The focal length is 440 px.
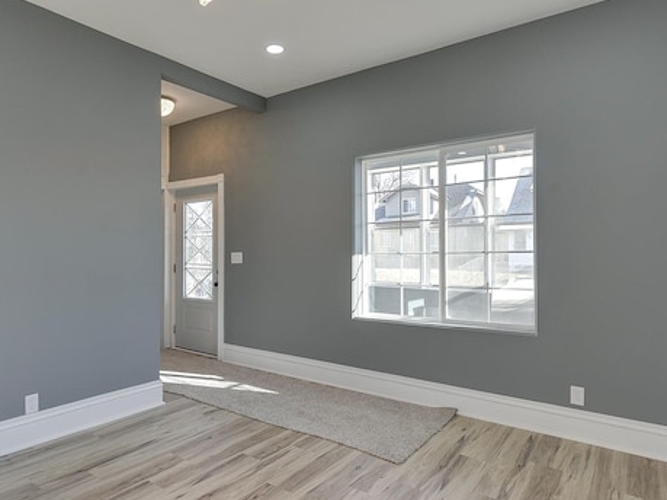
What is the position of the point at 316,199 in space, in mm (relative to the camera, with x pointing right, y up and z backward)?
(-187, 497, -4353)

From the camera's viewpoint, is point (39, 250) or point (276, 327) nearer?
point (39, 250)

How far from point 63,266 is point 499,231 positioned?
3194 mm

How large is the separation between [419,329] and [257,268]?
189cm

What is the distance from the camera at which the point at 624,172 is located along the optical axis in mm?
3019

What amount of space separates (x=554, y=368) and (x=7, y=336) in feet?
11.9

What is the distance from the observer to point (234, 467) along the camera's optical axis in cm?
259

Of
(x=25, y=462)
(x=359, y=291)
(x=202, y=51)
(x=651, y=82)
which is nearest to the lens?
(x=25, y=462)

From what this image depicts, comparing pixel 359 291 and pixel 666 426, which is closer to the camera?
pixel 666 426

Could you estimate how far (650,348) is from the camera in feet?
9.66

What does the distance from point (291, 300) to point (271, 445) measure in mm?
1792

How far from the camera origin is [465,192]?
11.9 ft

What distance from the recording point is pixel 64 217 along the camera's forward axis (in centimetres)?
292

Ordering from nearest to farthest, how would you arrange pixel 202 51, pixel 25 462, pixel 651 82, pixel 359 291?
pixel 25 462 < pixel 651 82 < pixel 202 51 < pixel 359 291

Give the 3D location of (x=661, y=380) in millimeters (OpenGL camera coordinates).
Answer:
(1999, -798, -2915)

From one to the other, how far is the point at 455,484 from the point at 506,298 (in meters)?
1.46

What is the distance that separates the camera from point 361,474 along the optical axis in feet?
8.49

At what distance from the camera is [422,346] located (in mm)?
3751

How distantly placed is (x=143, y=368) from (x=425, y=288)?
7.94 ft

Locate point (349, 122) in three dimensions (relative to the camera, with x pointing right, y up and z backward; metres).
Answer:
(0.13, 1.19, -4.15)

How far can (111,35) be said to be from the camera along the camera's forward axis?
317 cm

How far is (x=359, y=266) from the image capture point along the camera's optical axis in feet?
13.7

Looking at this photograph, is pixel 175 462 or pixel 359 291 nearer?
pixel 175 462
